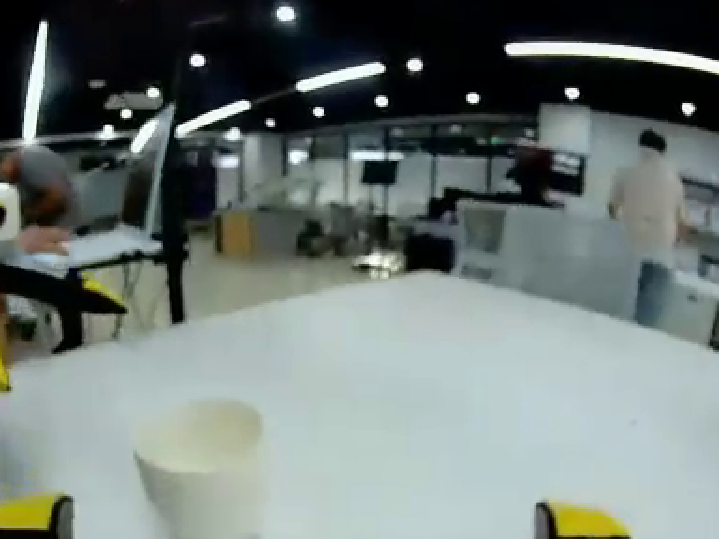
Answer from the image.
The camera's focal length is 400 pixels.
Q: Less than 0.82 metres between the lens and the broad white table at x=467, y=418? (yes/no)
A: Yes
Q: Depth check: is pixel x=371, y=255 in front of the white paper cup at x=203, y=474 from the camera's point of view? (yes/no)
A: No
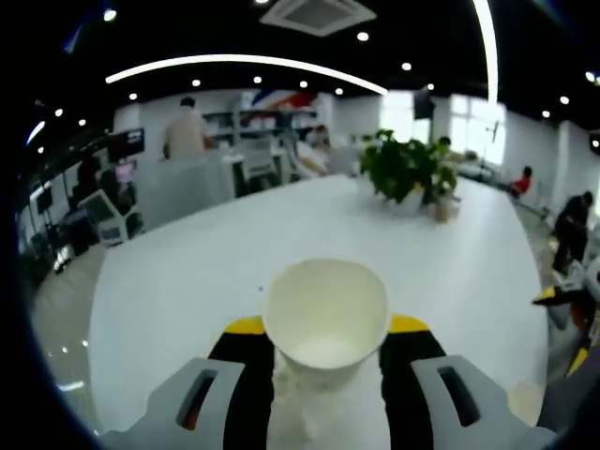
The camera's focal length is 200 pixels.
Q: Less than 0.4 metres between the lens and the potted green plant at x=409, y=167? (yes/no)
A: No
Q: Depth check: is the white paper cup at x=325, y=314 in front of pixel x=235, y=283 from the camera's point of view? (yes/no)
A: Yes
